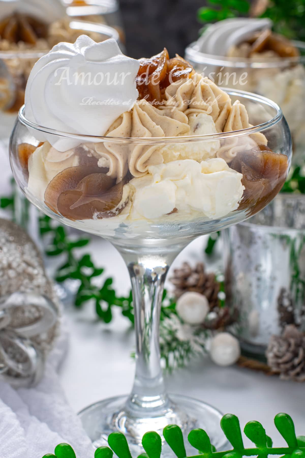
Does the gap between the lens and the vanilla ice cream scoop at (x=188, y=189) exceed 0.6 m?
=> Nope
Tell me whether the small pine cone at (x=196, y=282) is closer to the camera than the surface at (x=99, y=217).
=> Nope
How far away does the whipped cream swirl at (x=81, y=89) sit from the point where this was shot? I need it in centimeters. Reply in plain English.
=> From the lens, the whipped cream swirl at (x=81, y=89) is about 29.0 cm away.
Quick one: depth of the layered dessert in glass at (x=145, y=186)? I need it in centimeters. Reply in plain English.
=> The camera sees the layered dessert in glass at (x=145, y=186) at a depth of 28.2 cm.
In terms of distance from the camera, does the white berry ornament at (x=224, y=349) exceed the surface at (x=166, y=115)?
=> Yep
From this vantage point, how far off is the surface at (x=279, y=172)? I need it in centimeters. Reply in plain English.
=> Seen from the camera, the surface at (x=279, y=172) lies at a depth of 30.9 cm.
